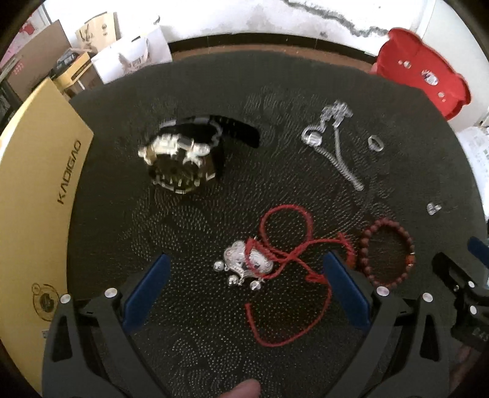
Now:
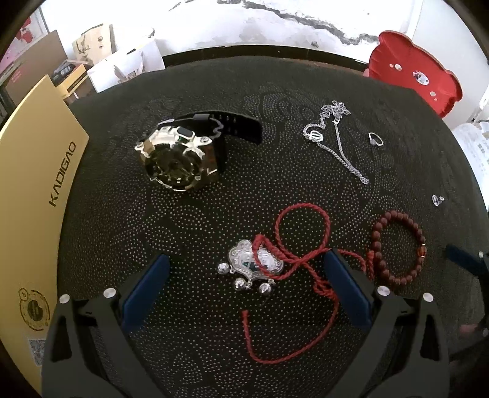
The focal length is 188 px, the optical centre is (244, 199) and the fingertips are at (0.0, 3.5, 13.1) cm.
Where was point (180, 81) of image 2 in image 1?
[183, 77]
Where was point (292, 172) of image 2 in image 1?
[287, 176]
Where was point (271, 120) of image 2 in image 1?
[271, 122]
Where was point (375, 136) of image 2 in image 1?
[375, 141]
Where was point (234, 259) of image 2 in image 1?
[228, 258]
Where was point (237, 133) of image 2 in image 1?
[236, 136]
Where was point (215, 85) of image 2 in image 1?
[218, 82]
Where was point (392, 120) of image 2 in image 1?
[395, 124]
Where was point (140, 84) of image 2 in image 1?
[143, 80]
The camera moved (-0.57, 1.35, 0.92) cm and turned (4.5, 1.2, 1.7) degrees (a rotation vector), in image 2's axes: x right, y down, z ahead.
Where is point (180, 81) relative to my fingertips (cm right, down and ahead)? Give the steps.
Match in image 1: (183, 77)
Lens distortion: large, but it has little effect on this depth
With the camera's turn undone = (183, 77) rotated by (-4.5, -1.2, -1.7) degrees = (178, 98)
Shift in y = 98 - 81 = 17 px
Pixels from centre = 98 - 199 = -101 px
Depth = (focal length * move down - pixels from centre * move ahead) / shift = (188 * 1.35 - (-101) * 0.92) / 17 = (253.8 - (-92.92)) / 17 = 346.72 / 17 = 20.4 cm
Right of the camera ~ -8.5 cm
Down from the camera ~ -15.7 cm
From the fingertips = (right, down, depth) - fingertips = (-8.5, -15.7, 20.4) - (0.0, 3.5, 13.1) = (-8.5, -19.2, 7.3) cm
If I closed now, would that point be between the fingertips? no
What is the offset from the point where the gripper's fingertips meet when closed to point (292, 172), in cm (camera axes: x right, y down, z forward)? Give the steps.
Match in image 1: (287, 176)
Lens distortion: small
With the camera's turn undone = (287, 176) rotated by (-4.5, -1.2, -1.7) degrees = (282, 190)
Shift in y = 190 - 172 = 18 px
Pixels from centre = 190 - 199 = -9 px
Depth = (focal length * move down - pixels from centre * move ahead) / shift = (188 * 1.35 - (-9) * 0.92) / 18 = (253.8 - (-8.28)) / 18 = 262.08 / 18 = 14.6 cm
Right of the camera ~ 3.9 cm
Down from the camera ~ -2.2 cm
From the fingertips = (right, down, depth) - fingertips = (3.9, -2.2, 14.6) - (0.0, 3.5, 13.1) = (3.9, -5.7, 1.5) cm
If I closed now, would that point be between the fingertips? no
